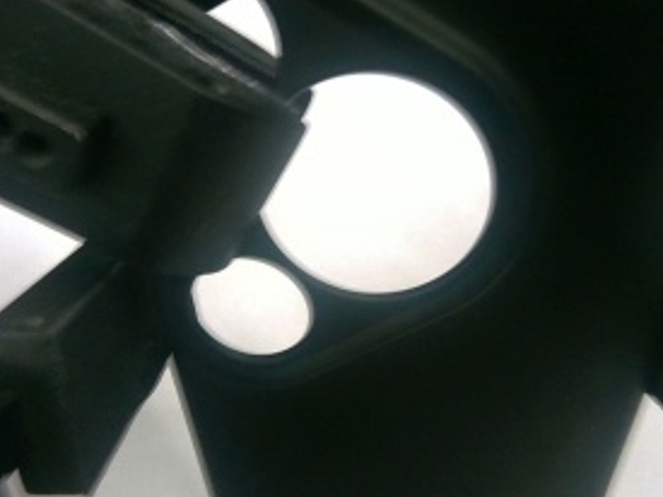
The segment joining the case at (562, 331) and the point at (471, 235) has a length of 7.0 inches.
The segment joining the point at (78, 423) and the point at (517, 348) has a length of 2.5 inches.
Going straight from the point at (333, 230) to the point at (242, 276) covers 2.0 inches.
